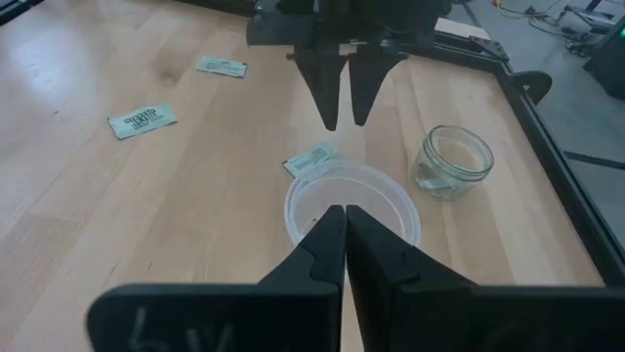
distance from camera to the spot at (25,35): 39.4 cm.
estimated 3D distance, the spot at (616,127) to the spot at (160,173): 305.1 cm.
farther from camera (the spot at (616,127) vs the spot at (189,19)): The spot at (616,127).
